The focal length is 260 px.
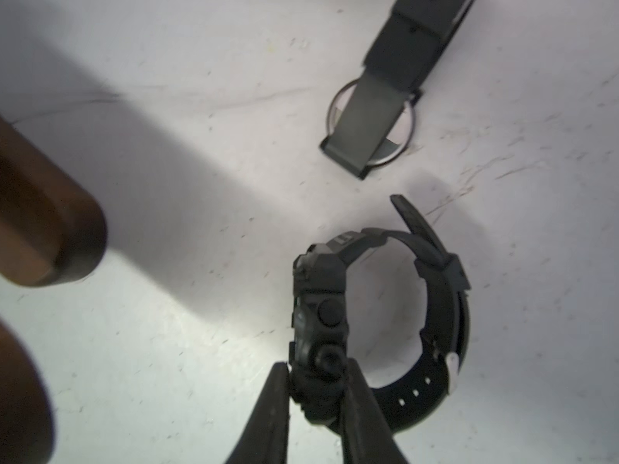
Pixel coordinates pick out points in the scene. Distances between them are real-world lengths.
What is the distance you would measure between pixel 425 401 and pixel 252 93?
0.149 metres

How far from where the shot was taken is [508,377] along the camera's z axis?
11.9cm

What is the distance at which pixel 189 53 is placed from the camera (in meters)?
0.138

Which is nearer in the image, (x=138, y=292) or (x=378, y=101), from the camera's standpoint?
(x=378, y=101)

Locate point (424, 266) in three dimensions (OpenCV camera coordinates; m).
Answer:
(0.045, 0.013, 0.101)

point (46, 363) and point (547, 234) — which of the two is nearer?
point (547, 234)

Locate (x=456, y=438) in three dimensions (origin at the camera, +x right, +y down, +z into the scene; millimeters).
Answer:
(68, 89, 122)

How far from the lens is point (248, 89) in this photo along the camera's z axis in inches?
5.29

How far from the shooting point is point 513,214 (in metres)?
0.120

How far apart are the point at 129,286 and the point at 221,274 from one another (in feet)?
0.168

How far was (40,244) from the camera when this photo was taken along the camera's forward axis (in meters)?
0.123

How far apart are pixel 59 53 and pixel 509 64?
0.238 m

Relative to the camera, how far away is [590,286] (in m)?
0.116

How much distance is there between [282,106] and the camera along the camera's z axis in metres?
0.132

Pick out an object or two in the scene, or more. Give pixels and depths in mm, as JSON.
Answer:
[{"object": "chunky black watch", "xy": [321, 306], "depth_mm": 78}]

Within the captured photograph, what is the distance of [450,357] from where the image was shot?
0.095 m

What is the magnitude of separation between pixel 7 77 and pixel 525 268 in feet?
0.959
